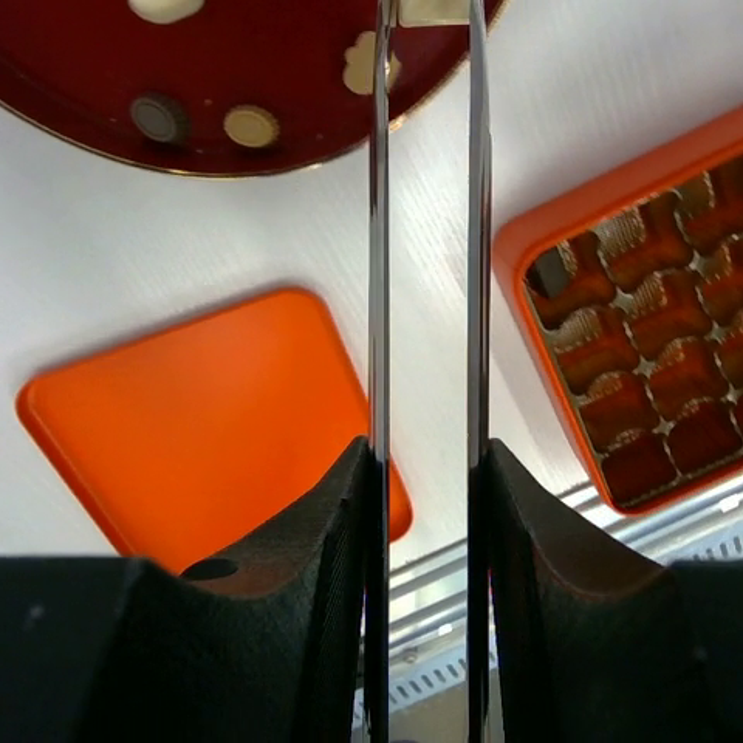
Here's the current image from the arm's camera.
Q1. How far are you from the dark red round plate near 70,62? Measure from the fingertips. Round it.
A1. The distance from the fingertips to the dark red round plate near 70,62 is 10 inches.

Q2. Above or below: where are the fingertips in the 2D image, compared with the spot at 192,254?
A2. In the 2D image, the fingertips are below the spot at 192,254.

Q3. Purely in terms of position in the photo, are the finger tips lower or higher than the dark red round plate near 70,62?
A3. In the photo, the finger tips appear lower than the dark red round plate near 70,62.

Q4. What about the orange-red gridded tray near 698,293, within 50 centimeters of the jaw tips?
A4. yes

